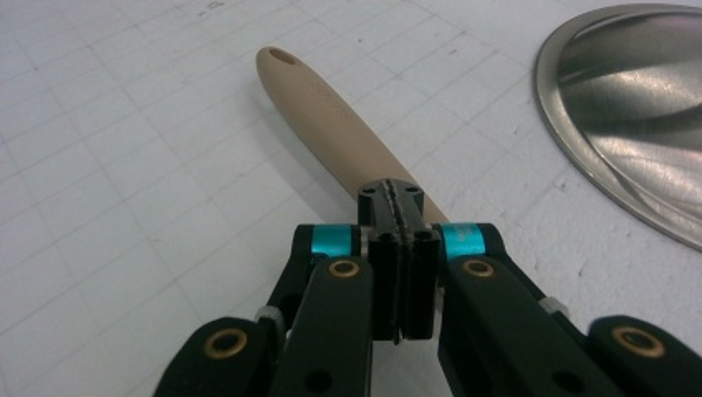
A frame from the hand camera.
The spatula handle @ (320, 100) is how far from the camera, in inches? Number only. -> 4.9
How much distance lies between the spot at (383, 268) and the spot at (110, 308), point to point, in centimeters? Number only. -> 8.8
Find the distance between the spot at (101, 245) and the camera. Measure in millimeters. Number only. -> 118
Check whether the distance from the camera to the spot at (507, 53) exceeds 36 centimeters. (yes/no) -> no
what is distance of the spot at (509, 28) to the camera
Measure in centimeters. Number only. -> 17.8
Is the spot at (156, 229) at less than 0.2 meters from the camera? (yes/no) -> yes
